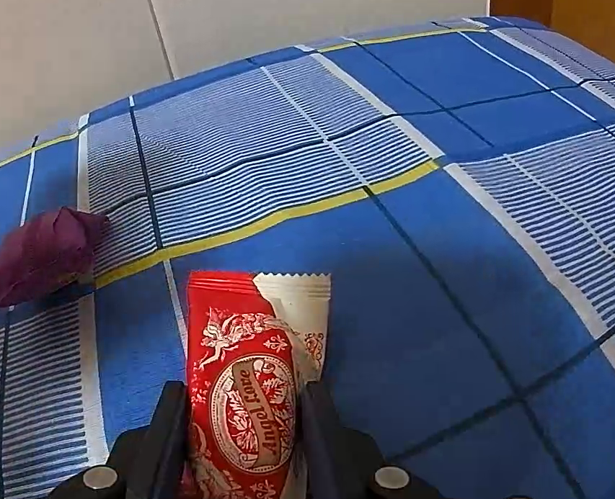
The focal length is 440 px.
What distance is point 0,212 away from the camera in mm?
222

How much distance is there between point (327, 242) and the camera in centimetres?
17.9

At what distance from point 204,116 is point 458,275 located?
0.602 ft

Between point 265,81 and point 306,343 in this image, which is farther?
point 265,81

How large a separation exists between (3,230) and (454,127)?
26.0 centimetres

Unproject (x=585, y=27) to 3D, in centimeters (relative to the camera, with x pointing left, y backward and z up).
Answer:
(-36.5, -43.3, 28.4)

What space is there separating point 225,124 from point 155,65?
14.2 cm

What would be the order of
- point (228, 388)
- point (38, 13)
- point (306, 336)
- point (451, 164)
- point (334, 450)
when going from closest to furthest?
point (334, 450) → point (228, 388) → point (306, 336) → point (451, 164) → point (38, 13)

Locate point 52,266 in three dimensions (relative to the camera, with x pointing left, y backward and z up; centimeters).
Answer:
(9.4, -14.6, -0.6)

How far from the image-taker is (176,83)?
305mm

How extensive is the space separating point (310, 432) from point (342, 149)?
6.19 inches

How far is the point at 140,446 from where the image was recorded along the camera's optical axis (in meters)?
0.08

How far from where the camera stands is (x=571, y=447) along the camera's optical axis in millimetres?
109

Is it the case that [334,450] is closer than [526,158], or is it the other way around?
[334,450]

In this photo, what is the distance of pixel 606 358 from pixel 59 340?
207mm

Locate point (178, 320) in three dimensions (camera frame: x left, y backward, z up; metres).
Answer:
(0.047, -0.157, -0.026)

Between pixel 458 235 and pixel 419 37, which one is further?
pixel 419 37

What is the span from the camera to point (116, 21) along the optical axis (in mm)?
299

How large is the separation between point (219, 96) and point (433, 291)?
19.8cm

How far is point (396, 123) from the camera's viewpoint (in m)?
0.23

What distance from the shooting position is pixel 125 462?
0.253 ft

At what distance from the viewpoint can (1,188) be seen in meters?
0.24

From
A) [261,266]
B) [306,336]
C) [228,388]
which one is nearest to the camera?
[228,388]
